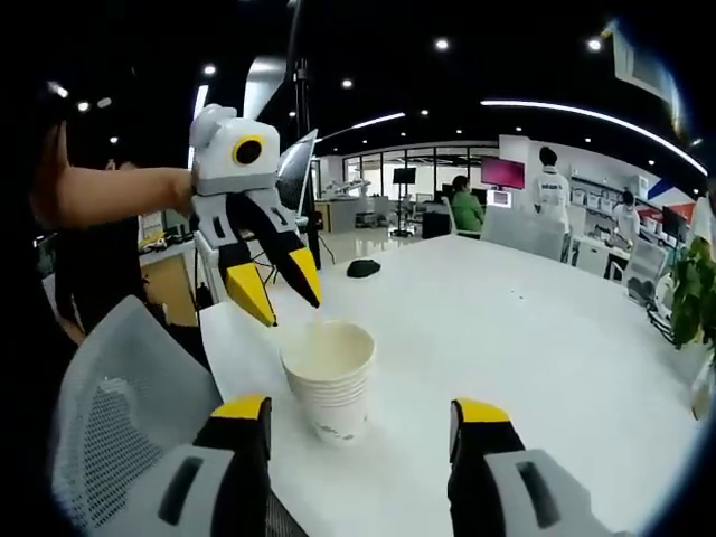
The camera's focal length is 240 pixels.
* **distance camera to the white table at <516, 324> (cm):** 38.4
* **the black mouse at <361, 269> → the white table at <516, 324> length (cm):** 40.7
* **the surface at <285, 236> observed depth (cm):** 19.4
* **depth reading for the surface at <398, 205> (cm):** 477.7
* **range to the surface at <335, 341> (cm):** 20.3
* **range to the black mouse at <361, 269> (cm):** 63.0
